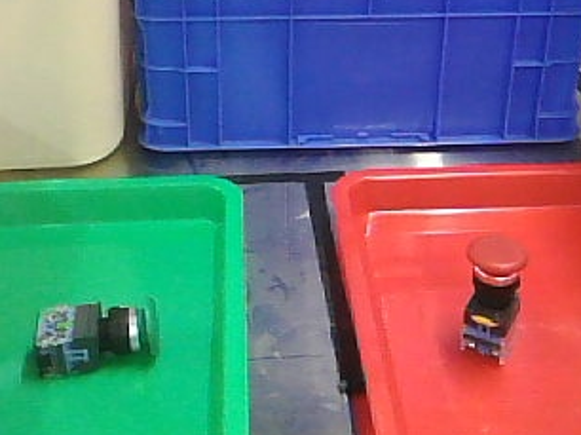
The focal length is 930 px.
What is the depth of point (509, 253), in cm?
60.2
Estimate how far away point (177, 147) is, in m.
0.859
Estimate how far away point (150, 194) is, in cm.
76.5
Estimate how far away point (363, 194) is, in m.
0.772
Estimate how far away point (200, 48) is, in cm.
82.5
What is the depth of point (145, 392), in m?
0.601
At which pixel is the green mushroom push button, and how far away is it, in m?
(67, 337), 0.607 m
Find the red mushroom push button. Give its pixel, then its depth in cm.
(496, 261), 59.6 cm
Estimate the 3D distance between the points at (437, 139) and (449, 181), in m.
0.100
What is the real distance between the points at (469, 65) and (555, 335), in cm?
27.6
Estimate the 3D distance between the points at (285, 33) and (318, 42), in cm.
3.1
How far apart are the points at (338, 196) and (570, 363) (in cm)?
22.2
